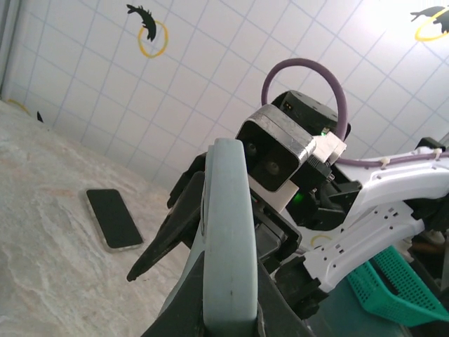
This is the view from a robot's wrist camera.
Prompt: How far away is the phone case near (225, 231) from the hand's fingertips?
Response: The fingertips are 2.8 centimeters from the phone case near (225, 231).

